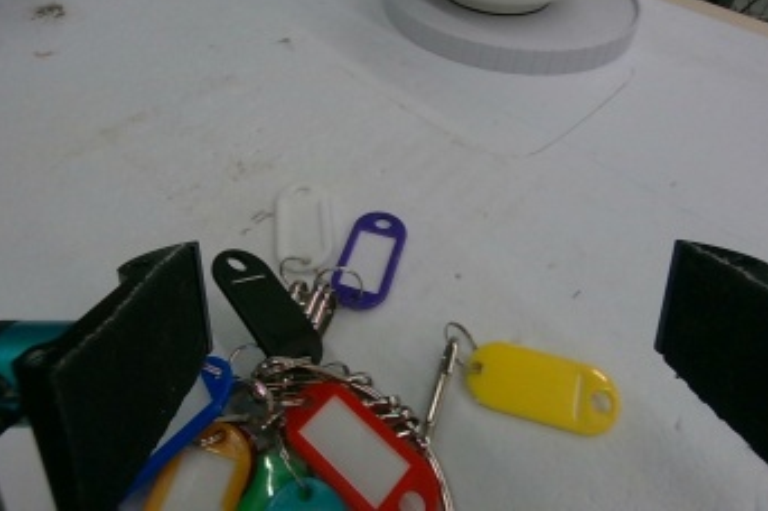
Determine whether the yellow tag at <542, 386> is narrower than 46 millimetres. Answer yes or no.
Yes
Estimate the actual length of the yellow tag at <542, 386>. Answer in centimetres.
4.8
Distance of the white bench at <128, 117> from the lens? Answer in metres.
0.240
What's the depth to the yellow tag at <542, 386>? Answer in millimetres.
152
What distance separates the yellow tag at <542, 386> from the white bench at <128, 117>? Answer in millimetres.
224
